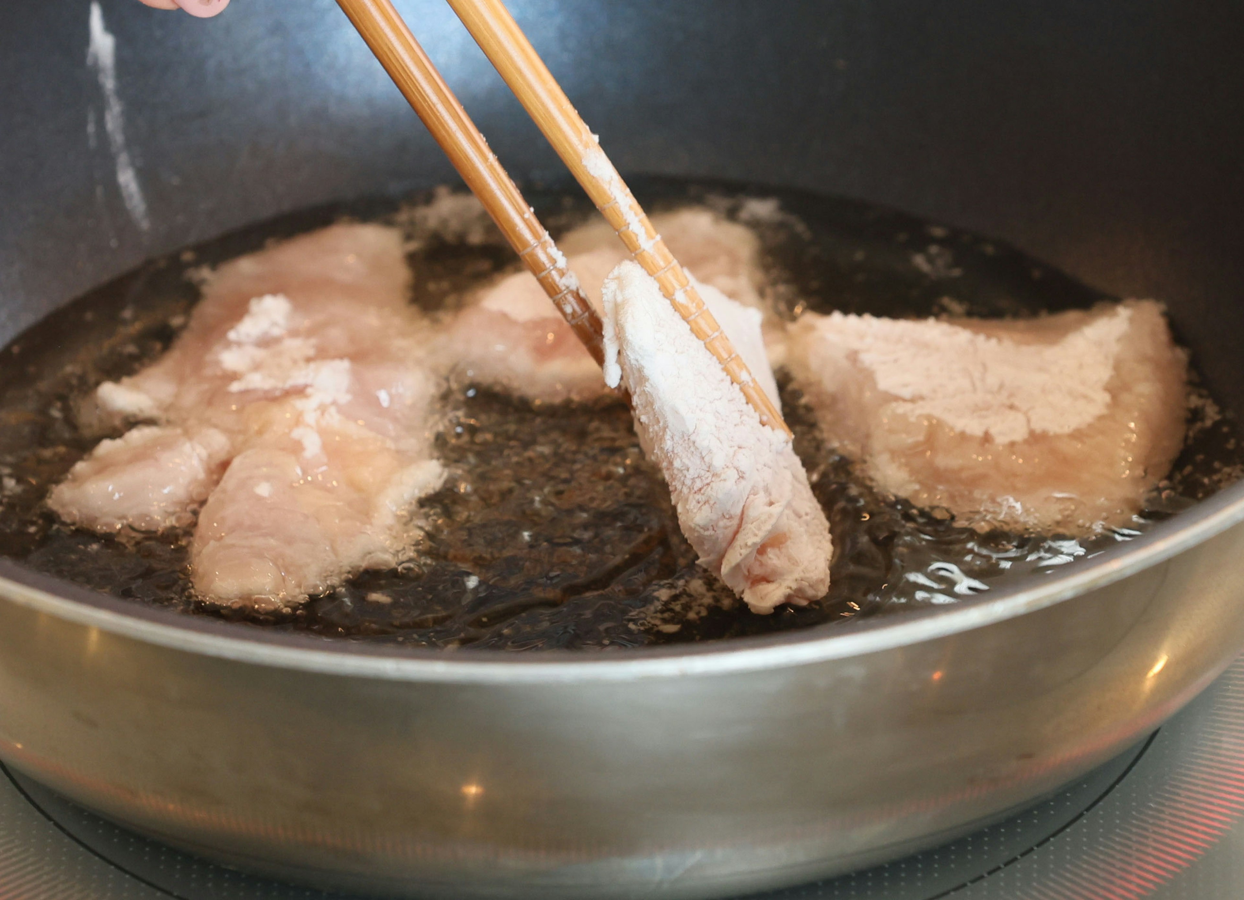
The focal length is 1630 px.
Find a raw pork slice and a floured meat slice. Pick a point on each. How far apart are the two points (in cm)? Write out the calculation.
Raw pork slice: pixel (1004, 410), depth: about 32.2 cm
Floured meat slice: pixel (276, 423), depth: about 32.1 cm
Gap in the image plane: about 14.4 cm
Depth gap = 32.2 - 32.1 = 0.1 cm
Distance = sqrt(gap in the image plane^2 + depth gap^2) = sqrt(14.4^2 + 0.1^2) = 14.4 cm
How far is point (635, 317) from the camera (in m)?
0.277
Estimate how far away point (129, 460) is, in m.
0.314
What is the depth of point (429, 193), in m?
0.412
